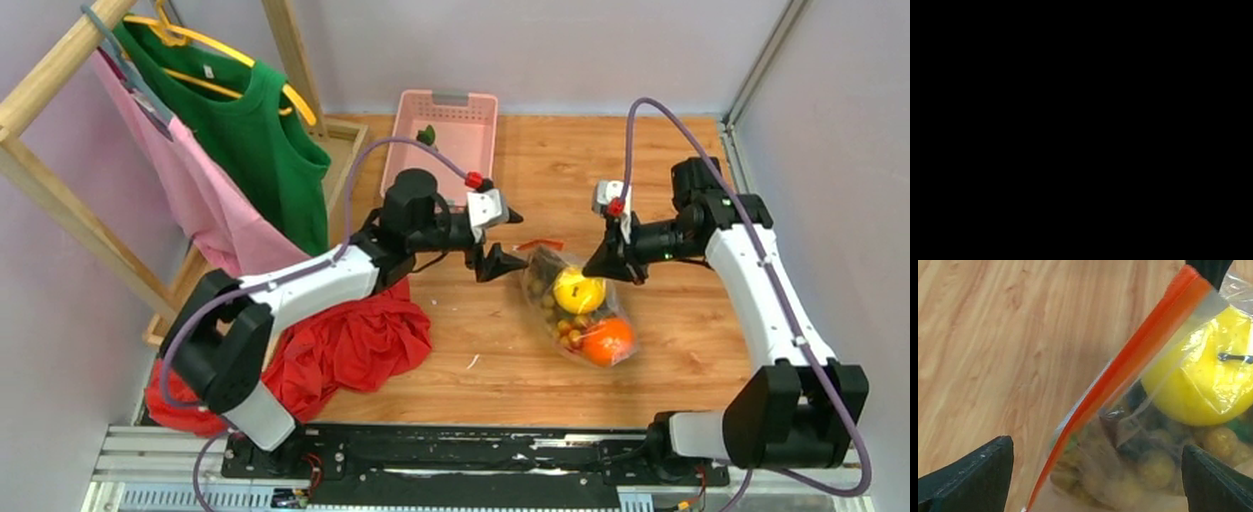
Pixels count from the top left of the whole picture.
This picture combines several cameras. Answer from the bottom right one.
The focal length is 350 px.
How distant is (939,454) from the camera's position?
391 mm

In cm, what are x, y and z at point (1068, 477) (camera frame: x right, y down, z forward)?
(-1.3, 6.9, 26.3)

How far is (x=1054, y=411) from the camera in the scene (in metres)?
0.398

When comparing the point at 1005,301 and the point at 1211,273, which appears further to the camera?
the point at 1005,301

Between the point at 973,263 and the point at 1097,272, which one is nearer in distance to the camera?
the point at 1097,272

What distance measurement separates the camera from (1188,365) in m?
0.208

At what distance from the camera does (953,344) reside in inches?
19.11

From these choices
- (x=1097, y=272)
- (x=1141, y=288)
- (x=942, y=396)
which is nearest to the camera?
(x=942, y=396)

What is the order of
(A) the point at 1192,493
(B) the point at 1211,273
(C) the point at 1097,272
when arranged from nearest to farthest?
(A) the point at 1192,493
(B) the point at 1211,273
(C) the point at 1097,272

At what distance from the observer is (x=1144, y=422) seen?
226 mm

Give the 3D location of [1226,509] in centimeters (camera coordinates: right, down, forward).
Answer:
(3.9, 3.4, 9.4)

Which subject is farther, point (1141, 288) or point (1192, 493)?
point (1141, 288)

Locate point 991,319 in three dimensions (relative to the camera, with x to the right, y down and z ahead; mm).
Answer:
(-132, -92, 501)

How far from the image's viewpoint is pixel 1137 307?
468 mm

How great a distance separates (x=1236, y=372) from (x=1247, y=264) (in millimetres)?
343

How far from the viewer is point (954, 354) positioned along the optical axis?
47.4 centimetres

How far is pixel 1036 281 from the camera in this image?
532 mm

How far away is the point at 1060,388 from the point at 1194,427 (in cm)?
22.2

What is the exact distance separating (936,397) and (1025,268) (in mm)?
244

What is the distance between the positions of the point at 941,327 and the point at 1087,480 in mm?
358

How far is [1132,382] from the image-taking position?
16.4 cm

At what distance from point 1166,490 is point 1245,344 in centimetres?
11.2

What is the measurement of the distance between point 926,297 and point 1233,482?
1.843 ft
